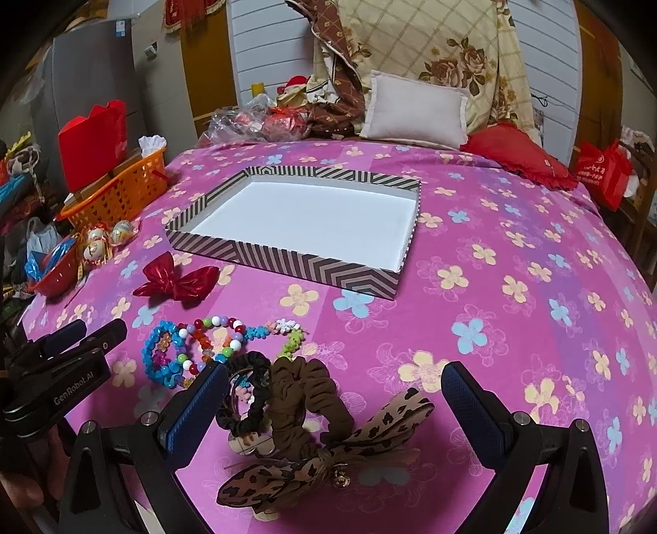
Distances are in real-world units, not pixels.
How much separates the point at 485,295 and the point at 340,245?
0.18 m

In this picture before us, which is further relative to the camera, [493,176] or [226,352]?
[493,176]

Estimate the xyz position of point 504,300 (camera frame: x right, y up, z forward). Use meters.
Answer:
(0.189, -0.009, 0.228)

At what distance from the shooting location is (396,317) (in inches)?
8.86

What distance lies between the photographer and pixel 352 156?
1.779 feet

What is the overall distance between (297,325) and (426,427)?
133mm

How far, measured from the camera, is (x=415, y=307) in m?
0.23

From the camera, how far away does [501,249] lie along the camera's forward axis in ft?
0.94

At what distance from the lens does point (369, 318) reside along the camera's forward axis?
22.6cm

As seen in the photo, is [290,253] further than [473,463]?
Yes

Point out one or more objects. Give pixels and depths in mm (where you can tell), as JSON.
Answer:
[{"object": "pink flowered cloth", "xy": [513, 247], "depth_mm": 292}, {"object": "leopard-print bow", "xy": [325, 456], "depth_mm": 131}, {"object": "brown scrunchie", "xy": [308, 390], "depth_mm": 162}, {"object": "striped tray", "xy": [288, 255], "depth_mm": 242}, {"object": "beaded bracelets", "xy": [197, 345]}, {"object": "black scrunchie", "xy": [246, 394], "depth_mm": 175}]

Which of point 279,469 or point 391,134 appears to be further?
point 391,134

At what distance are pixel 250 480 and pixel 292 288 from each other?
0.611 feet

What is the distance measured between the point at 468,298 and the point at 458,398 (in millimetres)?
175

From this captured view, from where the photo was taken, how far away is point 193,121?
1093 mm

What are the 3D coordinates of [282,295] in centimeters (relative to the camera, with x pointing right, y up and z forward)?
(-4.9, -0.3, 25.3)

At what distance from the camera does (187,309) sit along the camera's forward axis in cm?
24.5

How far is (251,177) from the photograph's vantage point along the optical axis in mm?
450
